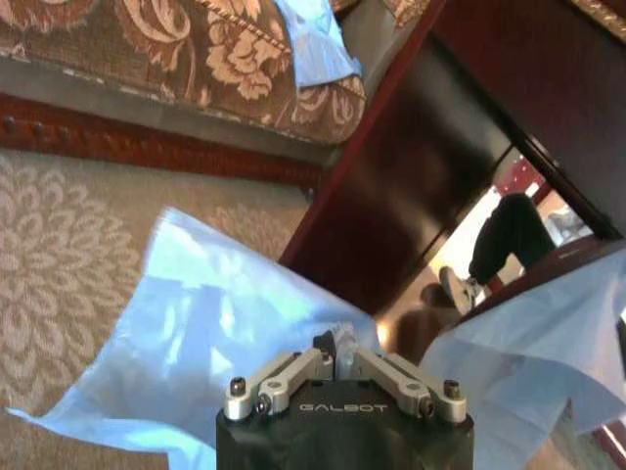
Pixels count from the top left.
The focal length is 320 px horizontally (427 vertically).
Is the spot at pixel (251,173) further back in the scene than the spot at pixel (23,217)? yes
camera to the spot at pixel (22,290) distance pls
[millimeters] 572
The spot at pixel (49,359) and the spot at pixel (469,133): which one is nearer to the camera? spot at pixel (49,359)
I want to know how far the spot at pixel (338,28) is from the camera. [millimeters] 1091
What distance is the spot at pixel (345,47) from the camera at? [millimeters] 1193
